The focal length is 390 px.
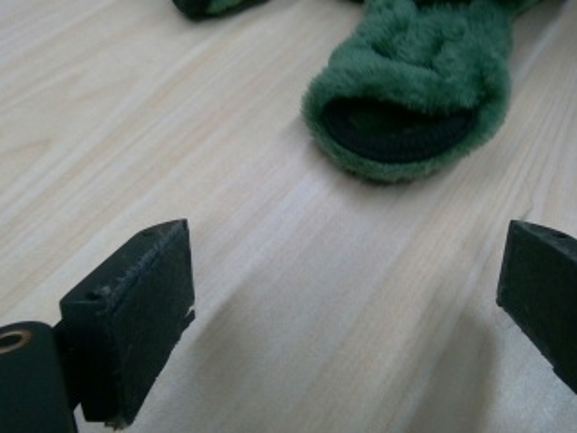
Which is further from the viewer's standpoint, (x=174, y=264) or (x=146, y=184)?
(x=146, y=184)

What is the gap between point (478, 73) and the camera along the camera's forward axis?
0.374 feet

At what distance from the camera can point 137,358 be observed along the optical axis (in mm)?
63

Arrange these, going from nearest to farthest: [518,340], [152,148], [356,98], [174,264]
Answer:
[174,264] → [518,340] → [356,98] → [152,148]

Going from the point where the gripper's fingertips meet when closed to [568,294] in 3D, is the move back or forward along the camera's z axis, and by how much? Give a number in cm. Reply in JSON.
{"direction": "back", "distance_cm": 4.3}

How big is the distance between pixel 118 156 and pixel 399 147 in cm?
10.0

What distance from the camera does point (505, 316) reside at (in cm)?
10.4

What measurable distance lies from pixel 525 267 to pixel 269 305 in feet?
0.216

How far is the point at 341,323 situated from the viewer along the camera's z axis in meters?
0.107

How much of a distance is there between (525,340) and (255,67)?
138mm

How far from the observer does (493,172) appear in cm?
12.8

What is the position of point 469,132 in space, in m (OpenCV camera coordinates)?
(0.055, -0.025, 0.115)

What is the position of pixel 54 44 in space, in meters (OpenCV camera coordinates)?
(-0.106, -0.079, 0.183)

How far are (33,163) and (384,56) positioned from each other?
0.131m

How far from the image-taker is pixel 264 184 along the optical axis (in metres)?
0.133

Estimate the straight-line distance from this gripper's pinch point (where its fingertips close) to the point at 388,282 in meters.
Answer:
0.018

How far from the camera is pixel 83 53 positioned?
178 millimetres

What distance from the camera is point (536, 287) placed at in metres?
0.075

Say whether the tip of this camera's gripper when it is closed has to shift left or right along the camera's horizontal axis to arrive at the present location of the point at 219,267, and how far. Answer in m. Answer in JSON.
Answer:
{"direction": "left", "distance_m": 0.038}

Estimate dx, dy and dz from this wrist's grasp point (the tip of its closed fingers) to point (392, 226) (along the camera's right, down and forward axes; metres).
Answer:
(0.016, -0.003, 0.010)

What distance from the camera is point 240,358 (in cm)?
10.5

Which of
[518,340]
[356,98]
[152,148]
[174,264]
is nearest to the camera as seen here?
[174,264]

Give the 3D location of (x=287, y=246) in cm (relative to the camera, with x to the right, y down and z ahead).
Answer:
(0.0, 0.9, 12.1)

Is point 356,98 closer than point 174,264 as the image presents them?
No

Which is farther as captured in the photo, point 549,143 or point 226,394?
point 549,143

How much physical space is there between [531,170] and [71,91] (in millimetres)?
180

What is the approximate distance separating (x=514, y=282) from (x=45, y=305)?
12.6 centimetres
